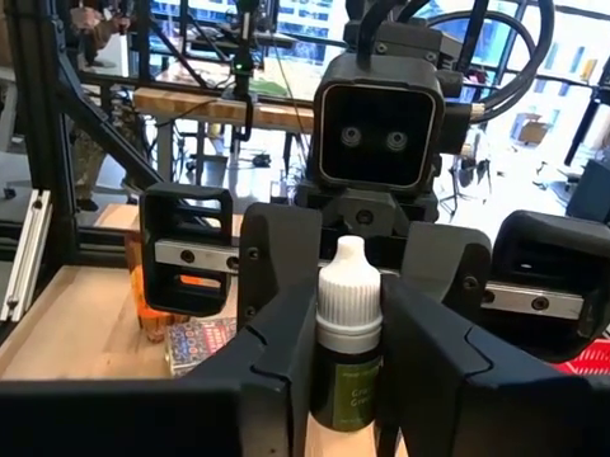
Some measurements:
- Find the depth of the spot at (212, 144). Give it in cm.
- 306.3 cm
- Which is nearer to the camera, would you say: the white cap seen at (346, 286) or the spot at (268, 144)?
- the white cap seen at (346, 286)
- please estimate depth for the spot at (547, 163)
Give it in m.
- 4.242 m
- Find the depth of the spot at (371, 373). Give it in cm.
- 9.3 cm
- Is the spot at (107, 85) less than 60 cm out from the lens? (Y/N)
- N
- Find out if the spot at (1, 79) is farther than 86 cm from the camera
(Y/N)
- Y
